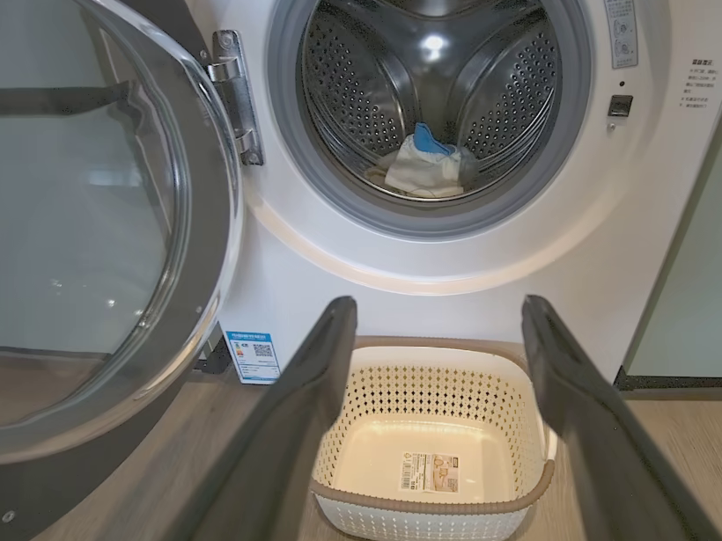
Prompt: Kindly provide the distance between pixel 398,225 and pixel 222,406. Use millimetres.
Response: They're about 464 millimetres apart.

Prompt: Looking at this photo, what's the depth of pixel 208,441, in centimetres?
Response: About 72.8 centimetres.

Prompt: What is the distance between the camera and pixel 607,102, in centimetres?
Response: Close to 38.7 centimetres.

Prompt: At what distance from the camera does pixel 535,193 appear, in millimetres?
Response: Estimated at 468 millimetres.

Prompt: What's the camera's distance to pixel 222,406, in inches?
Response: Maybe 30.7 inches.

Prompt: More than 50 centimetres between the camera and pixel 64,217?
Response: nope

